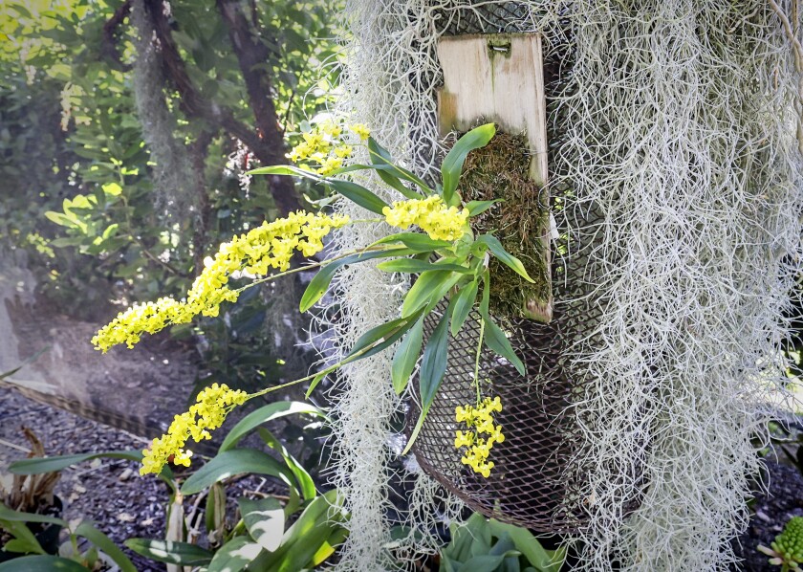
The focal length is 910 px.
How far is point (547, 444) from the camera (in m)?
0.962
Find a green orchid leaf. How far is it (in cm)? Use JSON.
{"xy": [68, 461], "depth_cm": 117.8}
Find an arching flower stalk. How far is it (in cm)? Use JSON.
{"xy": [405, 253], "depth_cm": 83.1}
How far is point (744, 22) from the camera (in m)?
0.845
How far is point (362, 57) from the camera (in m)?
0.964
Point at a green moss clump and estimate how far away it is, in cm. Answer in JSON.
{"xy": [512, 223], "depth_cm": 87.9}
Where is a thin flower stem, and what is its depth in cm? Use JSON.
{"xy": [316, 264], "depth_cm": 86.0}
